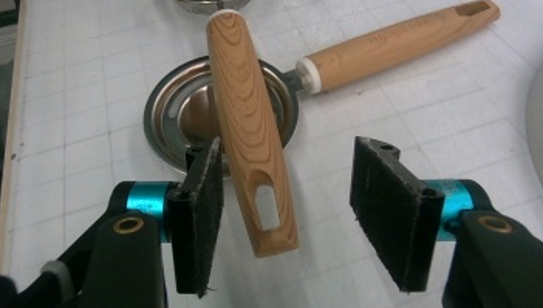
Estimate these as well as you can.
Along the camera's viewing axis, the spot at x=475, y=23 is 189 millimetres out.
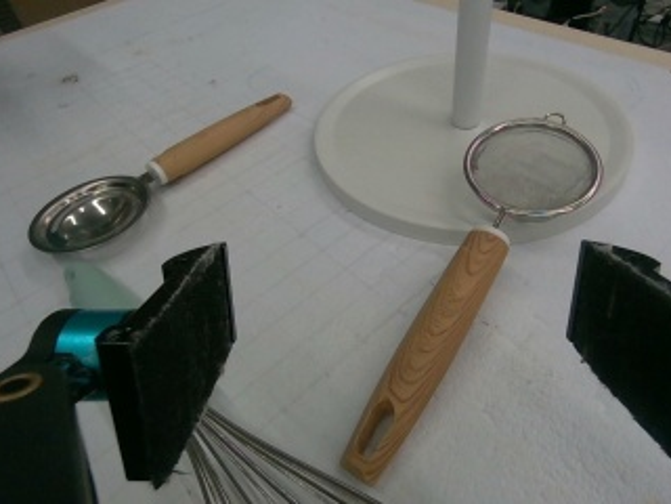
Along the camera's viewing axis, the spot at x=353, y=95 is 348 millimetres out.
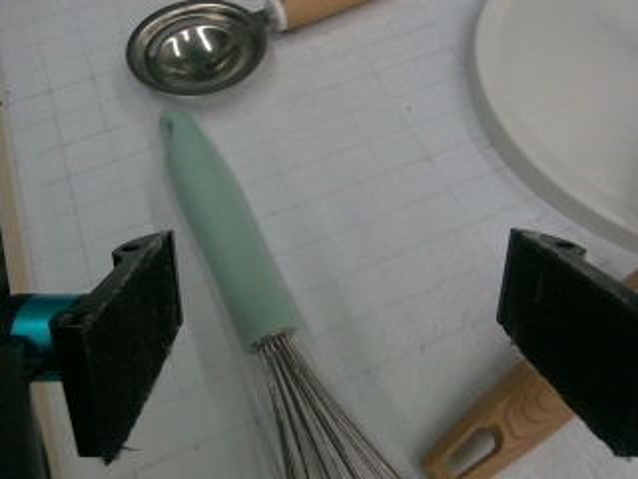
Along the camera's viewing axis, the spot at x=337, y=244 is 194 millimetres out.
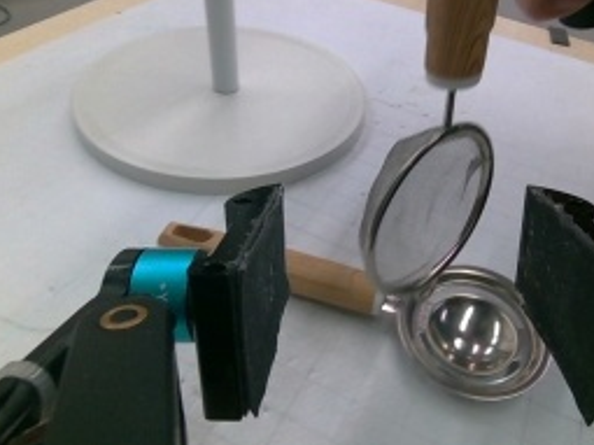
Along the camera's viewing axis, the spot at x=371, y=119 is 378 millimetres out.
